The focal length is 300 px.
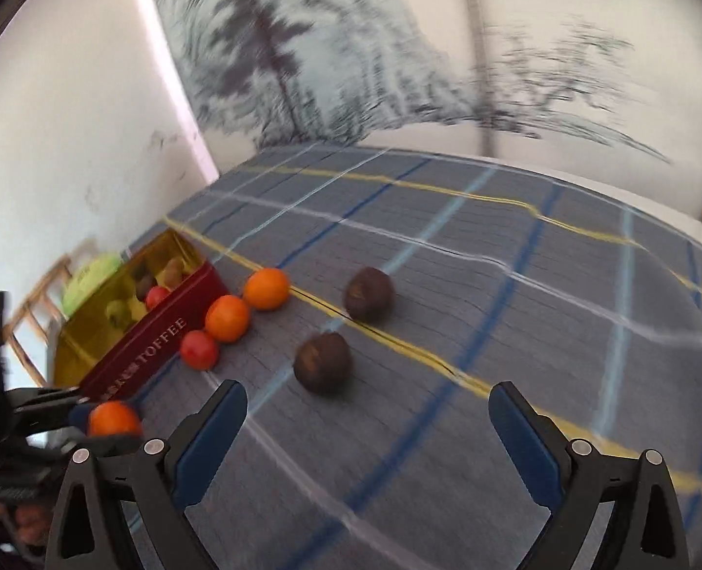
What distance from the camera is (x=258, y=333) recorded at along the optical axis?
9.50 inches

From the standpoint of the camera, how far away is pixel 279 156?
0.634m

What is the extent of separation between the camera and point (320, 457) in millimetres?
154

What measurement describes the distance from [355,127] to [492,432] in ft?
2.236

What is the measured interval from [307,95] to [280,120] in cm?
12.8

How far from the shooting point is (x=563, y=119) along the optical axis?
37.0 centimetres

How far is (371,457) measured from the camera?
149 millimetres

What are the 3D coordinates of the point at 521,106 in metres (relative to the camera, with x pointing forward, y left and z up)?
(0.411, -0.304, 0.329)

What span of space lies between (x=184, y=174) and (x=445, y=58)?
102.0 cm

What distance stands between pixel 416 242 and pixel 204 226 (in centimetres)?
34.5

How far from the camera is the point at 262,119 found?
754 mm

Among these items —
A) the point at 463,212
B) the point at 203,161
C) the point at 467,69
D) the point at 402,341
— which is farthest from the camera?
the point at 203,161

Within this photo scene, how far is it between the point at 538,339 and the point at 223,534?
0.791 feet

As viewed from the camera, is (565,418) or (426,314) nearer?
(565,418)

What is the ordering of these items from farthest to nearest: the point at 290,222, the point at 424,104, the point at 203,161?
the point at 203,161, the point at 424,104, the point at 290,222

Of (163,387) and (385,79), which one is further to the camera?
(385,79)

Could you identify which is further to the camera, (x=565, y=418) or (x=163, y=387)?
(x=163, y=387)

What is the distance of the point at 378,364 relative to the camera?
0.195m

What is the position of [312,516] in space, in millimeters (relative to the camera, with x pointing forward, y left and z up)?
(128, 23, -126)

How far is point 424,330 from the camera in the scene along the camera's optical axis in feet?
0.675

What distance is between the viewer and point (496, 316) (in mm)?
199

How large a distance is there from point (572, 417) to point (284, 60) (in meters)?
0.834

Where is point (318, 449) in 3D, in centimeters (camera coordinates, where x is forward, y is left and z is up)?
(15.9, 2.1, -9.7)
